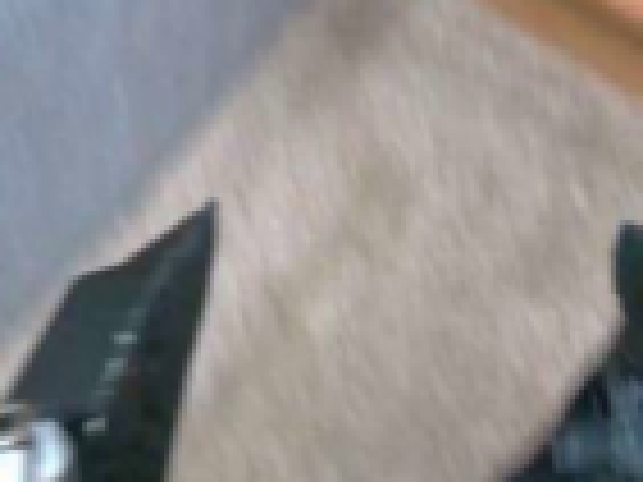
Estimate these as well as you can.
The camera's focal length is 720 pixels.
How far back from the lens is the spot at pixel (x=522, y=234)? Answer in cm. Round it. 53
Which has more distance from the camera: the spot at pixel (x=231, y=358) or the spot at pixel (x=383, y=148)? spot at pixel (x=383, y=148)
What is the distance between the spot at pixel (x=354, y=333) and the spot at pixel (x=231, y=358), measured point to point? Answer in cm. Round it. 8
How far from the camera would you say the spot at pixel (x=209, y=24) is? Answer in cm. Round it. 53
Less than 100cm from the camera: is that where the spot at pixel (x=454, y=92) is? yes
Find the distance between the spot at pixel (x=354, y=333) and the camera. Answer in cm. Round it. 47
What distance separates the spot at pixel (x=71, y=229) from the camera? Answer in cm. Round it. 48
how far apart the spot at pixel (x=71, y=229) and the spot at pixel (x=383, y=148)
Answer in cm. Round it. 23
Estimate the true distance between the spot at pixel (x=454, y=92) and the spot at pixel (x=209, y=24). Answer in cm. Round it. 20
